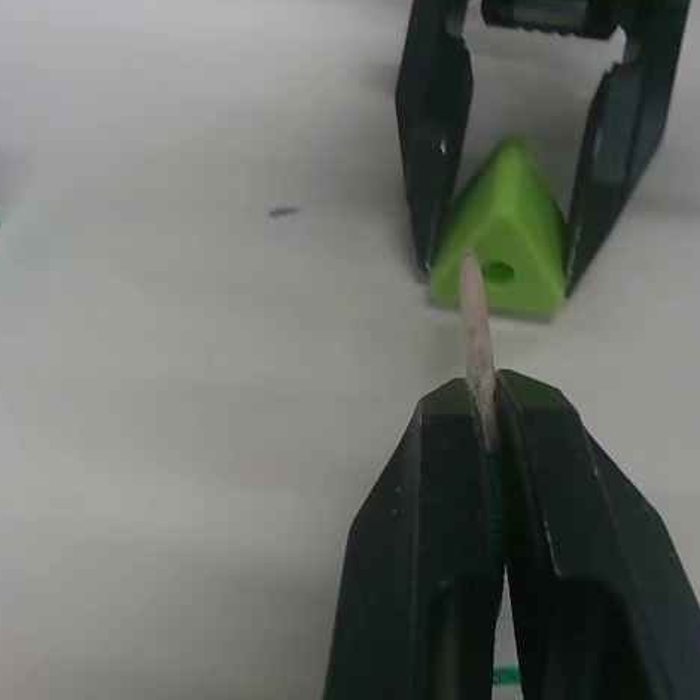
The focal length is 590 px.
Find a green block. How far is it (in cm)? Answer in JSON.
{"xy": [505, 216], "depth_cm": 12.7}
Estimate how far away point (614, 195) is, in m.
0.123
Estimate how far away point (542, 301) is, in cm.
13.7
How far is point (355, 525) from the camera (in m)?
0.068
